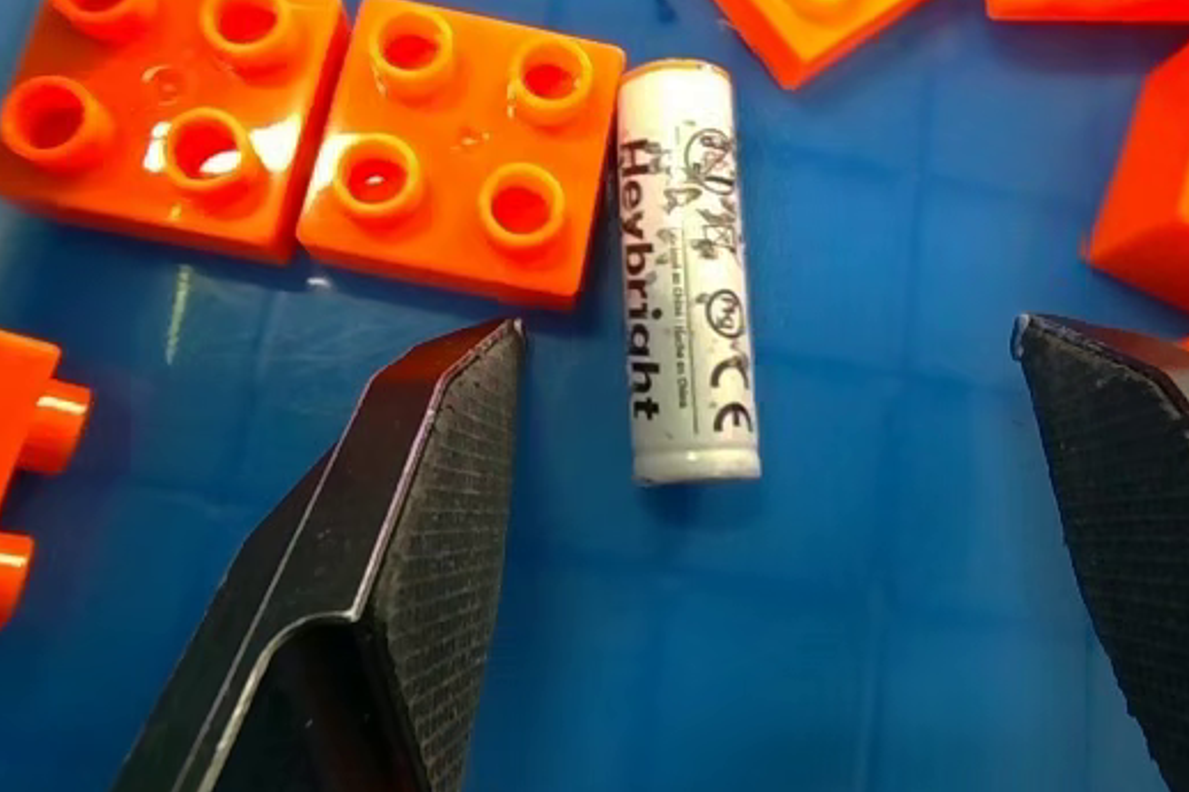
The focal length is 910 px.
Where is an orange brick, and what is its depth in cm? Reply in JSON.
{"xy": [164, 109], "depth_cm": 9.3}
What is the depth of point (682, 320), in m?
0.096
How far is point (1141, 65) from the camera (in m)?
0.123
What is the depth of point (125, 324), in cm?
9.8
